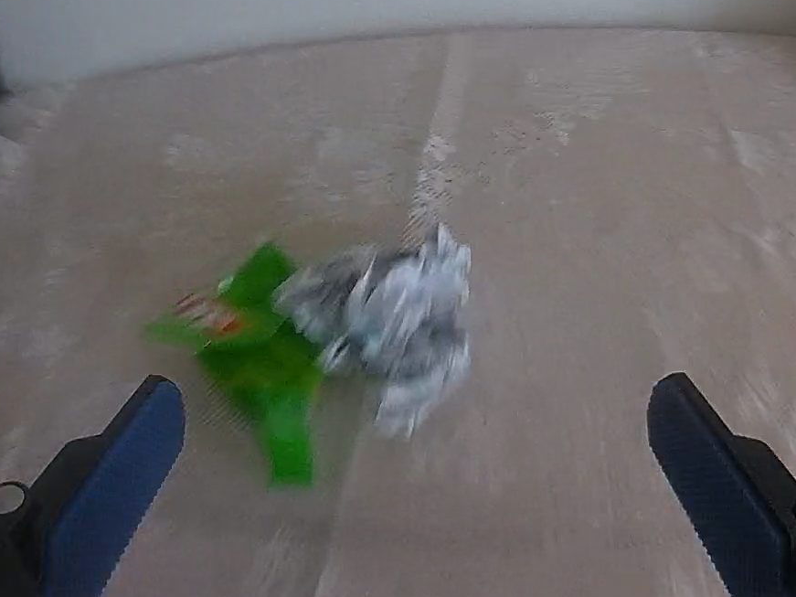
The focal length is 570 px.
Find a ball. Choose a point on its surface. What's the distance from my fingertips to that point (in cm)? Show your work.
Where the fingertips would meet: at (419, 378), depth: about 12.9 cm
Ball: at (408, 316), depth: about 17.6 cm
Ahead = object depth - fingertip depth = 17.6 - 12.9 = 4.7 cm
Right of the fingertips: about -0.3 cm
Down from the fingertips: about -0.7 cm
Total distance = sqrt(ahead^2 + right^2 + down^2) = sqrt(4.7^2 + (-0.3)^2 + (-0.7)^2) = 4.8 cm
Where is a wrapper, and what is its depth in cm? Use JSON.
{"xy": [261, 362], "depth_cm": 19.0}
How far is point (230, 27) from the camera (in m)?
0.37
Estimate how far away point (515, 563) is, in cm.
16.2
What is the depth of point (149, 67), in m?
0.39
